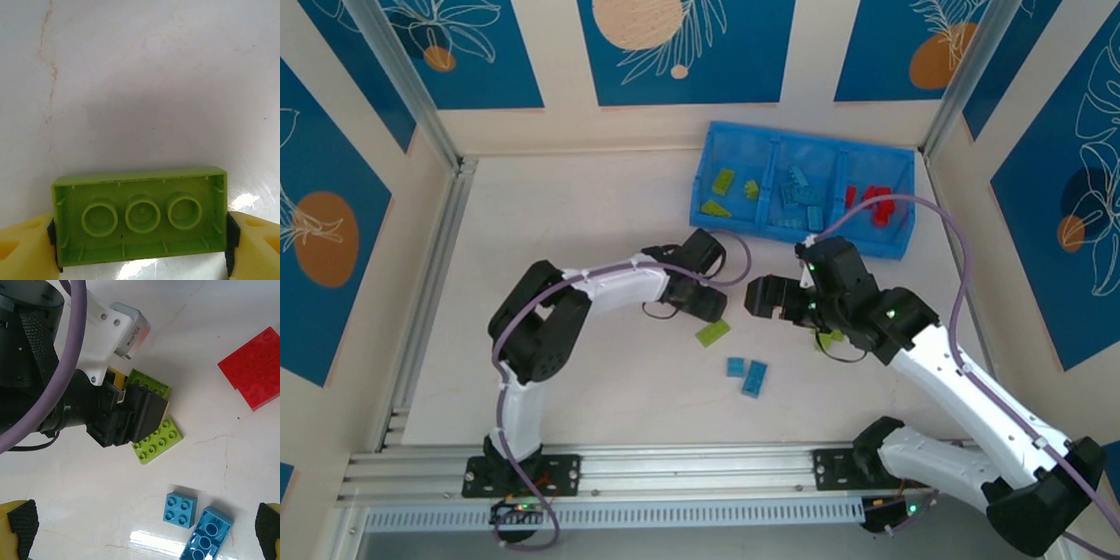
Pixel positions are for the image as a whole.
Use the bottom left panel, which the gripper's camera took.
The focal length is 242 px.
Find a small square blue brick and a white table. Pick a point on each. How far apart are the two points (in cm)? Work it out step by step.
Small square blue brick: pixel (180, 508), depth ≈ 26.6 cm
White table: pixel (242, 464), depth ≈ 26.0 cm
Gap in the image plane ≈ 8.3 cm
Depth gap = 26.6 − 26.0 = 0.6 cm
Straight-line distance = √(gap in the image plane² + depth gap²) = √(8.3² + 0.6²) = 8.3 cm
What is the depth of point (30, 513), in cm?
9.1
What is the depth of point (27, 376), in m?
0.160
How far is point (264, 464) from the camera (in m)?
0.250
